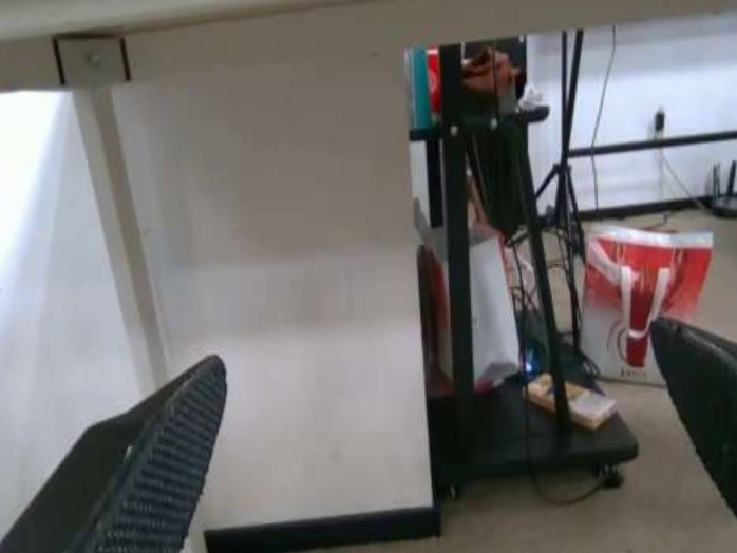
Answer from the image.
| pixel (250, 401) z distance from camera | 92 centimetres |
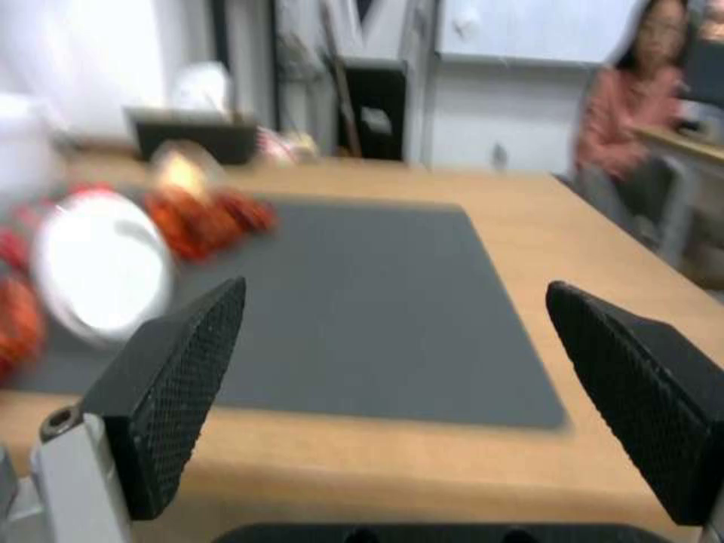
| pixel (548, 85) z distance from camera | 267 centimetres |
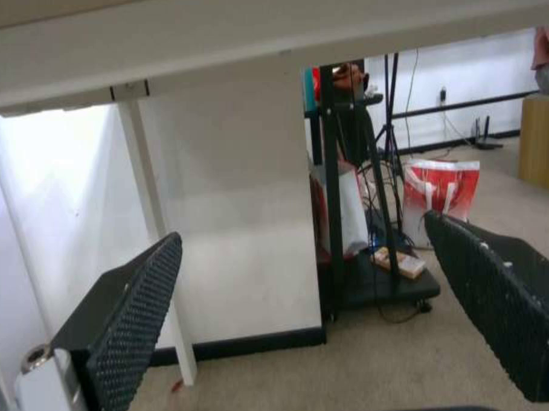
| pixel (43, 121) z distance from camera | 83 centimetres |
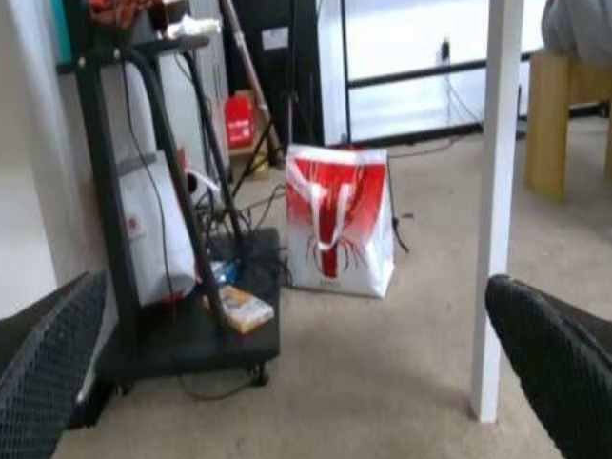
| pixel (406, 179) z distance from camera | 228 centimetres |
